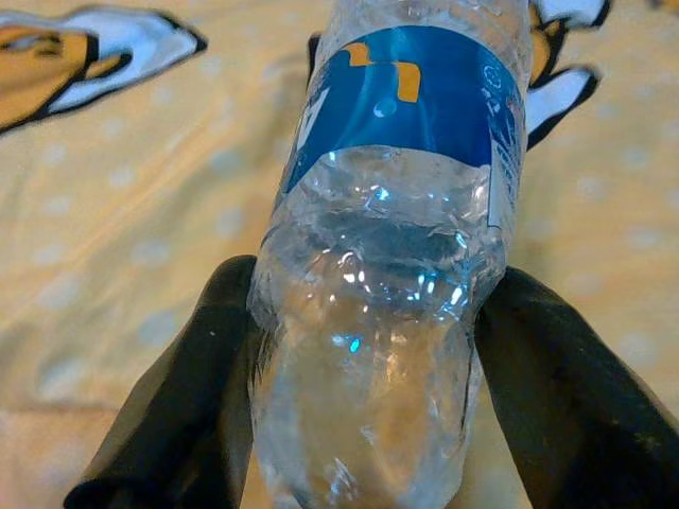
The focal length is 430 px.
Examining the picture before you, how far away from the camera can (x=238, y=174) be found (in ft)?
0.53

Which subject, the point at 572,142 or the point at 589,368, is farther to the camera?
the point at 572,142

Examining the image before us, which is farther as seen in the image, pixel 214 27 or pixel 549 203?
pixel 214 27

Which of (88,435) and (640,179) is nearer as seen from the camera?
(88,435)

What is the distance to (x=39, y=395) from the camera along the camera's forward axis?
117 mm

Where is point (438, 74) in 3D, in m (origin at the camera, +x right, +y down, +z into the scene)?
(0.021, -0.037, 0.091)

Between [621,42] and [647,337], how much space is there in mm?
170

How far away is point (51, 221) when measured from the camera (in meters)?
0.15

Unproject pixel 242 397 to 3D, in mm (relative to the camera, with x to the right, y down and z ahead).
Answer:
(-17, 25, 75)

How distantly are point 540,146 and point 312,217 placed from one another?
12.7 centimetres

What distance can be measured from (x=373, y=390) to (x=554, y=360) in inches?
1.21

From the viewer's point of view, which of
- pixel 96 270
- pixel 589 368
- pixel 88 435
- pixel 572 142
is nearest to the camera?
pixel 589 368

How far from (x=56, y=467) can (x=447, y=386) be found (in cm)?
9.7

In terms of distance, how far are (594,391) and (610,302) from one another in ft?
0.27

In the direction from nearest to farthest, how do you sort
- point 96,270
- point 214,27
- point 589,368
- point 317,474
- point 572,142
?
point 589,368, point 317,474, point 96,270, point 572,142, point 214,27

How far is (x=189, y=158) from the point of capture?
16.8 cm

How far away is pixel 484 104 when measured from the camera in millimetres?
92

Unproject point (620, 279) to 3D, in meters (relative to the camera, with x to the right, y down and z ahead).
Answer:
(0.086, 0.008, 0.133)

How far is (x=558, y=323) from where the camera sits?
7.2cm

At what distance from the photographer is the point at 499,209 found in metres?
0.08

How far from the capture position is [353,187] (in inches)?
3.25

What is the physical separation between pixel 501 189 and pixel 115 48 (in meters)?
0.21

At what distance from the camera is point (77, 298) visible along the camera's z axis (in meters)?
0.13
